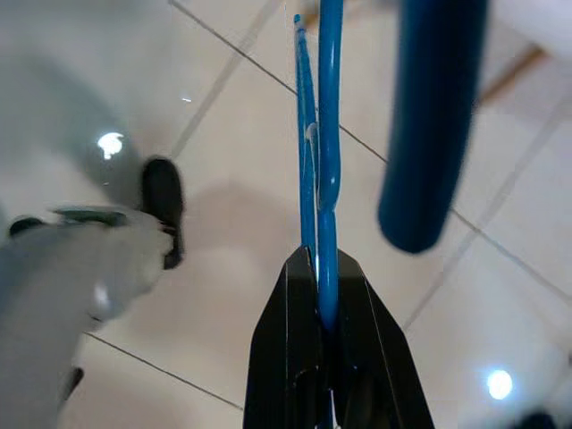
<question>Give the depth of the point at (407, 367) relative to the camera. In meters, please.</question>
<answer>0.066</answer>
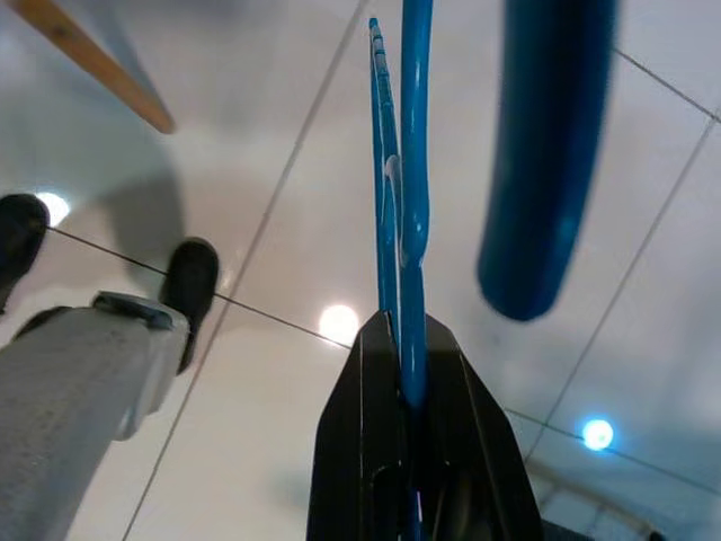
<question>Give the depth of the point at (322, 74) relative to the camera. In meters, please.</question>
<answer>0.587</answer>
